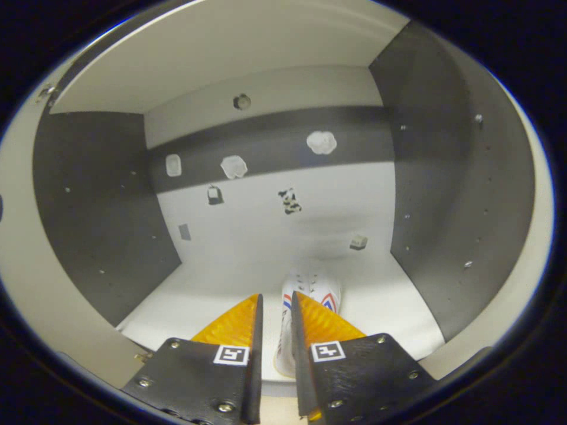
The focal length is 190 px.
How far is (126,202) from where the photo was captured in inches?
10.31

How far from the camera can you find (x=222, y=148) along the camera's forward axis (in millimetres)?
298

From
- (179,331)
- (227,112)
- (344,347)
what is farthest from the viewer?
(227,112)

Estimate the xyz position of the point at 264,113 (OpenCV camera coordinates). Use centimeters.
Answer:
(-2.8, -18.4, 27.2)

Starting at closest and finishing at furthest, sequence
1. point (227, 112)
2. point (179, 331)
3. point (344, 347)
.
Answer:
point (344, 347) < point (179, 331) < point (227, 112)

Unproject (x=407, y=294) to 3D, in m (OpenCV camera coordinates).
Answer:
(0.194, 0.141, 0.223)

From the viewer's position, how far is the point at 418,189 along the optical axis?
8.55 inches

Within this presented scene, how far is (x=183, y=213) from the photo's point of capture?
1.147ft

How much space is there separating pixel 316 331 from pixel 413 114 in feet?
0.918

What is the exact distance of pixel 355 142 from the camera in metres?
0.273

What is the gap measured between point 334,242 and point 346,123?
0.238 metres

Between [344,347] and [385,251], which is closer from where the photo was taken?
[344,347]

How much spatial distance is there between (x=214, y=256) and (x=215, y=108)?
13.25 inches

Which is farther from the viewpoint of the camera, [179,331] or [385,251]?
[385,251]

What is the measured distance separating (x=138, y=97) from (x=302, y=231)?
0.420 m

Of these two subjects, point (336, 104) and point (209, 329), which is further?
point (336, 104)

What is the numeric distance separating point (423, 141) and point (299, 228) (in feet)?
0.839

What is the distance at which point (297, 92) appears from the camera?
0.254 meters

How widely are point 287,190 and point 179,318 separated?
30.2 centimetres

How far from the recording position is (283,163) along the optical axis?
0.298 metres

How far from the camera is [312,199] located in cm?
31.4

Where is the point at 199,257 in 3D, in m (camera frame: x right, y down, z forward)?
(-0.188, 0.113, 0.386)

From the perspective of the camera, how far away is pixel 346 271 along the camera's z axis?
31.2 cm
